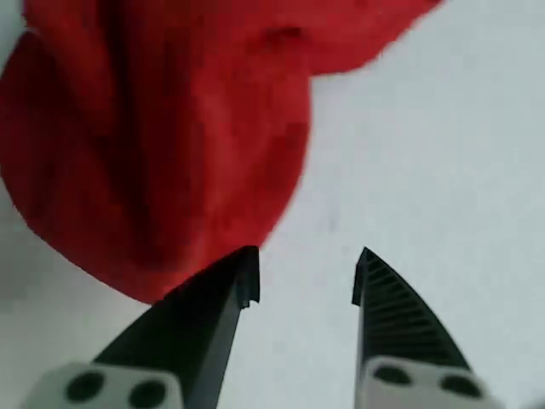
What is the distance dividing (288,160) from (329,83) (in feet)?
0.14

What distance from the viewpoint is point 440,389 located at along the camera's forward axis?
0.07 m

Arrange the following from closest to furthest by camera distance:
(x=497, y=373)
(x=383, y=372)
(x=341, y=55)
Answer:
(x=383, y=372), (x=341, y=55), (x=497, y=373)

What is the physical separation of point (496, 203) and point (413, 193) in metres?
0.04

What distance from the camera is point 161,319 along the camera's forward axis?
0.10 m

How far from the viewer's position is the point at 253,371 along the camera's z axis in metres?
0.21

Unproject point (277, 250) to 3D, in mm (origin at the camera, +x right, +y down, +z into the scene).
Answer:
(5, 26, 200)

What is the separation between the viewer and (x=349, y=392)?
21.7 centimetres

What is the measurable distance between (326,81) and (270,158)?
0.150 ft

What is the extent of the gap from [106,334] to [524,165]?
0.766ft

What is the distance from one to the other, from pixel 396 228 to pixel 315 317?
6.4 centimetres

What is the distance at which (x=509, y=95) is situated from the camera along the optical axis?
19.0 cm

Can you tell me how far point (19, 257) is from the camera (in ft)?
0.65

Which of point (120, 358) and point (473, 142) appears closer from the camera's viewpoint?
point (120, 358)

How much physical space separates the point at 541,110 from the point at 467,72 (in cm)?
4.3

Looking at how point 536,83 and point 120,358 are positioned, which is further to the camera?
point 536,83

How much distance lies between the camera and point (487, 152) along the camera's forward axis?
19.5 cm

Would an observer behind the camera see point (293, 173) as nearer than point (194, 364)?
No

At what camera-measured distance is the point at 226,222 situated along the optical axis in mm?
185

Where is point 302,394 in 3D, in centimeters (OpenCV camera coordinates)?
(1.9, 10.8, 21.6)

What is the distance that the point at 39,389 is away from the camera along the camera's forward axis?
0.07m

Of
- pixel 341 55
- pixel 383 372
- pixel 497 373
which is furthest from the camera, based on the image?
pixel 497 373

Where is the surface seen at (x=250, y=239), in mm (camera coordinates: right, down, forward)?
(-8, 20, 193)
